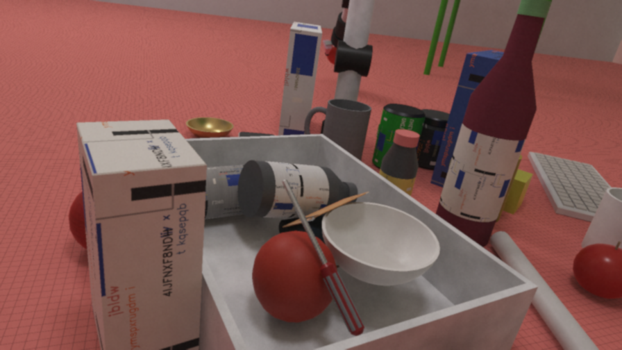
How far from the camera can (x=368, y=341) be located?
0.903ft

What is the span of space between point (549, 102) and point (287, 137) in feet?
4.763

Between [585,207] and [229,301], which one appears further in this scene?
[585,207]

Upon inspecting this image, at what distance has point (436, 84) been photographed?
1.689 metres

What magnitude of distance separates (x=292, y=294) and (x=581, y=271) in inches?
13.95

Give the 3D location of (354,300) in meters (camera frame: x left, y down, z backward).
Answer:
(-0.043, 0.125, -0.420)

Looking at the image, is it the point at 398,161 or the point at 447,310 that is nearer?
the point at 447,310

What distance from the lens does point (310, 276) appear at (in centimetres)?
34.3

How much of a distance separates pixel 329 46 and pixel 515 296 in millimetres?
1035

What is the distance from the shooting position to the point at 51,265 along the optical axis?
40.9cm

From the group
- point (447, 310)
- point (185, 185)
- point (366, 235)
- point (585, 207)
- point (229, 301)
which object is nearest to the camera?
point (185, 185)

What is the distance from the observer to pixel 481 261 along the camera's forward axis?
401mm

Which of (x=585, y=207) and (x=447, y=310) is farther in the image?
(x=585, y=207)

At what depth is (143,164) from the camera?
0.253 m

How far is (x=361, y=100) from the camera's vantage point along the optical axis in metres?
1.243

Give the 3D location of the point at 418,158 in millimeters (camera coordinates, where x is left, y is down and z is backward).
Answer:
(-200, -30, -788)

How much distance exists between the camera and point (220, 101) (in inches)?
40.31

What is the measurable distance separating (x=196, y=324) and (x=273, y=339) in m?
0.073

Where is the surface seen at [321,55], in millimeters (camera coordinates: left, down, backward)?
(-47, -561, -1981)

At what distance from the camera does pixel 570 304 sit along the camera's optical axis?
0.470 meters

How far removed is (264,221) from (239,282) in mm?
125

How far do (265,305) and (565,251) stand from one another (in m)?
0.445

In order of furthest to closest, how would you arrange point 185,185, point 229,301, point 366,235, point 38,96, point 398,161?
point 38,96, point 398,161, point 366,235, point 229,301, point 185,185
